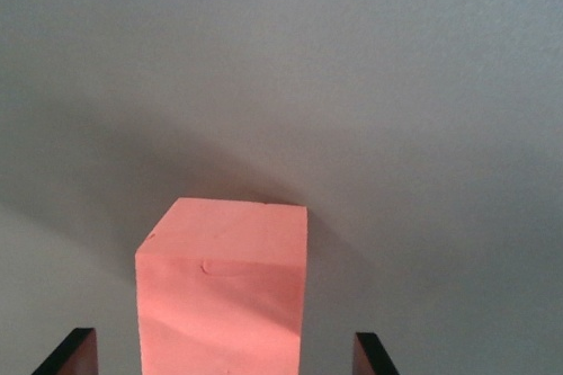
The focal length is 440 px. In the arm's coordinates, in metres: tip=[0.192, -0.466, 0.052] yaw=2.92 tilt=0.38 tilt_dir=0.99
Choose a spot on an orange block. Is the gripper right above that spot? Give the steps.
Orange block: at (224, 297)
Spot straight below the gripper: (226, 353)
Offset right in the image ≈ 0.001 m
Offset up in the image ≈ 0.026 m
Image right, in the arm's axes = (cos(yaw), sin(yaw)) = (cos(2.92), sin(2.92)) = (-0.976, 0.220)
Image up, in the arm's axes = (-sin(yaw), cos(yaw)) = (-0.220, -0.976)
Move = offset right * image right + offset up * image up = 0.001 * (-0.976, 0.220) + 0.026 * (-0.220, -0.976) = (-0.007, -0.025) m
Goal = tip + move = (0.192, -0.466) + (-0.007, -0.025) = (0.185, -0.491) m
Distance to move = sqrt((-0.007)^2 + (-0.025)^2) = 0.026 m
Lined up (within 0.02 m)? 0.026 >= 0.02, so no
